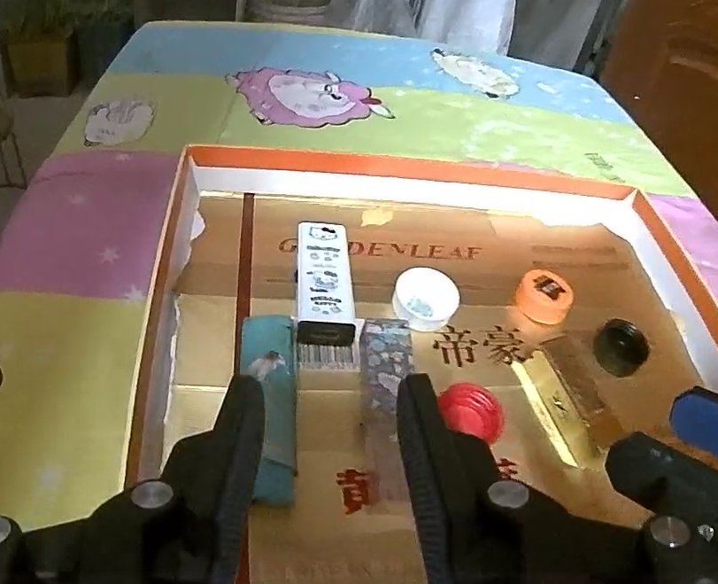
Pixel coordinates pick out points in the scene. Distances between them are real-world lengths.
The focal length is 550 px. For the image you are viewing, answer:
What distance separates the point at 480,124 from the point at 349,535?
0.348 meters

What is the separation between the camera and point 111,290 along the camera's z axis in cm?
24.1

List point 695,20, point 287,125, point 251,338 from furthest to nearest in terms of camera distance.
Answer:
point 695,20 → point 287,125 → point 251,338

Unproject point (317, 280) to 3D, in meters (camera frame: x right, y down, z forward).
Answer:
(-0.019, -0.005, 0.245)

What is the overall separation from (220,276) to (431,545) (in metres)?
0.197

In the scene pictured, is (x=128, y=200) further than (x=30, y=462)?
Yes

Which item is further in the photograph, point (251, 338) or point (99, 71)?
point (99, 71)

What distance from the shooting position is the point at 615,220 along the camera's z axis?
0.346 m

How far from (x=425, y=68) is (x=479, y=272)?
0.289m

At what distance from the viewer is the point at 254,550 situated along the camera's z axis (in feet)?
0.575

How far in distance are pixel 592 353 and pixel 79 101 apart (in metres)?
1.721

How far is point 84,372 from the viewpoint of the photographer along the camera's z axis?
20.8 centimetres

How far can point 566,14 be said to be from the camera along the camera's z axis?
4.228 ft

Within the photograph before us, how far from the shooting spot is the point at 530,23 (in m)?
1.458

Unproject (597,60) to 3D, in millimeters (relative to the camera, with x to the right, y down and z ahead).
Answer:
(546, -511, 1066)

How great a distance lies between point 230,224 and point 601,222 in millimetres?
245

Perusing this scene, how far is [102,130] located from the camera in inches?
13.17

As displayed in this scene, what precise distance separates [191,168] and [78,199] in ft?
0.231

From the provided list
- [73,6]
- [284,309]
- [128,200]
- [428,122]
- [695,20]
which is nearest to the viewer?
[284,309]

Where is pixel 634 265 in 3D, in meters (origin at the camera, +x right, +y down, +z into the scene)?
(0.179, -0.014, 0.322)

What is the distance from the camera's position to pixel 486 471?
90 millimetres

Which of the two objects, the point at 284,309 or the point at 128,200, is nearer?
the point at 284,309

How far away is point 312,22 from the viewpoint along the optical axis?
1.590 metres
